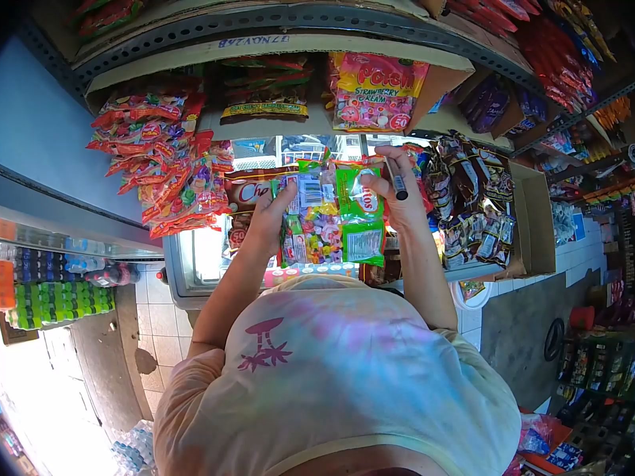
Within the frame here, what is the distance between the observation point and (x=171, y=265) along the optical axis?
48.7 centimetres

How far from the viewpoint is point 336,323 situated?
250 mm

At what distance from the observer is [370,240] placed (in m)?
0.365

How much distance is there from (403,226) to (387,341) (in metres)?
0.171

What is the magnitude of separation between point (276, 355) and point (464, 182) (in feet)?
1.439

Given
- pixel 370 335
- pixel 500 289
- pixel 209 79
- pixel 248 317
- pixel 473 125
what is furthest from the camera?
pixel 500 289

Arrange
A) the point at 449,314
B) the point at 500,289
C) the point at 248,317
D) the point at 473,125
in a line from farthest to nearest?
the point at 500,289 > the point at 473,125 > the point at 449,314 > the point at 248,317

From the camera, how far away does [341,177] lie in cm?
34.1

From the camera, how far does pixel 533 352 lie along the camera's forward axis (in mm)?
1387

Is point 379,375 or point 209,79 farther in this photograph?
point 209,79

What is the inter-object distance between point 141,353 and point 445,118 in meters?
1.858

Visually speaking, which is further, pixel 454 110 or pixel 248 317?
pixel 454 110

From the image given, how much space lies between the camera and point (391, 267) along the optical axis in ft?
1.671

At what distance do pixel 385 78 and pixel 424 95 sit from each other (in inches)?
3.50

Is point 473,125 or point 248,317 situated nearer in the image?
point 248,317

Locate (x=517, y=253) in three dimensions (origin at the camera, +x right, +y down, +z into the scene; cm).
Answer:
(66.6, 4.6, 60.9)

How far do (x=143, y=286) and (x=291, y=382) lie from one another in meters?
1.440

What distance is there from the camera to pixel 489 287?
3.501ft

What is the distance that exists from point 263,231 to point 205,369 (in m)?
0.201

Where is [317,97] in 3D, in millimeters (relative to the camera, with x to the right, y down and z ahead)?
(-1, -290, 445)

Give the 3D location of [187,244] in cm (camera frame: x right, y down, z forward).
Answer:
(-32.0, 1.3, 54.4)

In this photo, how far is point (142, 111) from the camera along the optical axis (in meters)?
0.248

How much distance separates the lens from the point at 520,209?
832 mm
